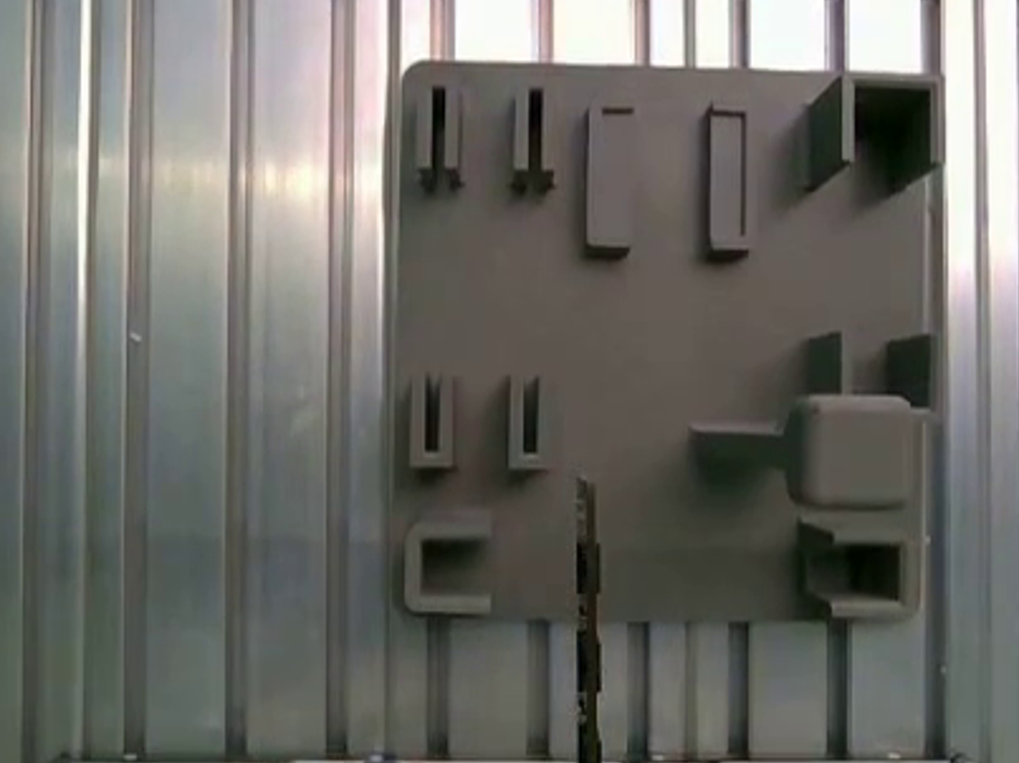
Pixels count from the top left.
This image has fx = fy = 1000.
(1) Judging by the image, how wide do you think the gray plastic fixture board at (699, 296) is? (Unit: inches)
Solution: 7.9
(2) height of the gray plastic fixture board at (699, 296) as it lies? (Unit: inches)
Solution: 5.6
